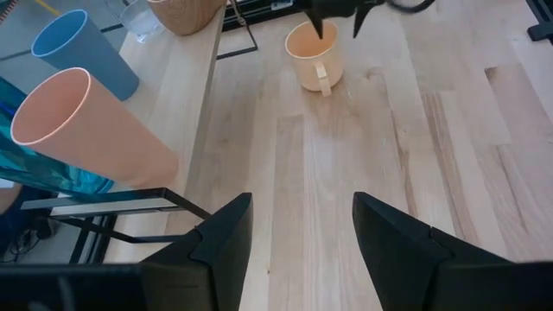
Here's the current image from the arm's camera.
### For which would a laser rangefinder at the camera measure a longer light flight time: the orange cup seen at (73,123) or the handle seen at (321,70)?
the handle

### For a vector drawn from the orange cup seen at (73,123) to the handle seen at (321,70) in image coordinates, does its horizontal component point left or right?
right

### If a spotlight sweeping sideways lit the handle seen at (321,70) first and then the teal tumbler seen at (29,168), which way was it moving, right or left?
left

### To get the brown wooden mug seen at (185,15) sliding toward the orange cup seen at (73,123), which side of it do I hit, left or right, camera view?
right

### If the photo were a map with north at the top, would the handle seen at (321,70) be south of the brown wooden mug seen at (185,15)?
yes

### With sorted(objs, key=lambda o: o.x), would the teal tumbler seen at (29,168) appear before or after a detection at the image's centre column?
before

